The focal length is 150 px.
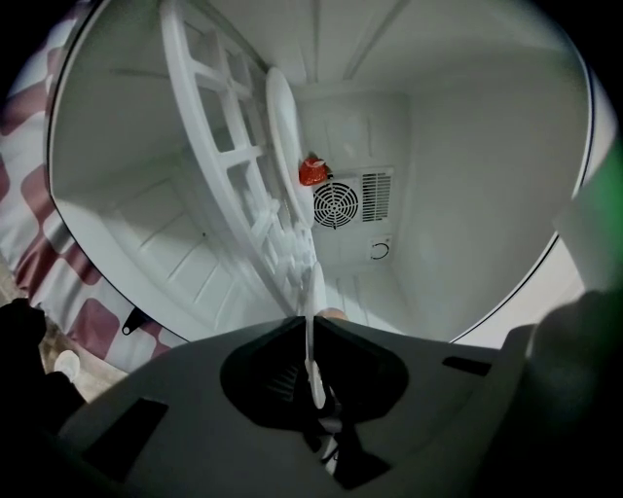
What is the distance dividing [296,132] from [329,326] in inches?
7.93

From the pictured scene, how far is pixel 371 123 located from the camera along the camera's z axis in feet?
0.51

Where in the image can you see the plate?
(313, 283)

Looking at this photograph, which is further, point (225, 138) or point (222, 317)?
point (222, 317)

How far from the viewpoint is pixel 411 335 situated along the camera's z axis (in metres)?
0.20

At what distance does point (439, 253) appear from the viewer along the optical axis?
0.531 feet

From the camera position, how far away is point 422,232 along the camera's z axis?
0.19m

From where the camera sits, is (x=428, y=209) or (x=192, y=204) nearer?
(x=428, y=209)

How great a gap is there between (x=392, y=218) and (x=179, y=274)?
381mm

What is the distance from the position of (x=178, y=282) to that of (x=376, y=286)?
369 mm

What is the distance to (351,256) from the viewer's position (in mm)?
311

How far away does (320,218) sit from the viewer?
244mm

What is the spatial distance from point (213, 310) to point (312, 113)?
37.5 centimetres

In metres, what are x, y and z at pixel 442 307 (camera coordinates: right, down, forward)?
(0.184, 0.085, 0.157)

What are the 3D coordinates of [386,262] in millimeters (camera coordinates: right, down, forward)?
(173, 34, 314)

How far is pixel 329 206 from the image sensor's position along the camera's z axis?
230 mm

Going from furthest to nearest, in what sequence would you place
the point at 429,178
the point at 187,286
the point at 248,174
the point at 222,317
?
the point at 222,317 > the point at 187,286 > the point at 429,178 > the point at 248,174

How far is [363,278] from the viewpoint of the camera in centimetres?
31.2
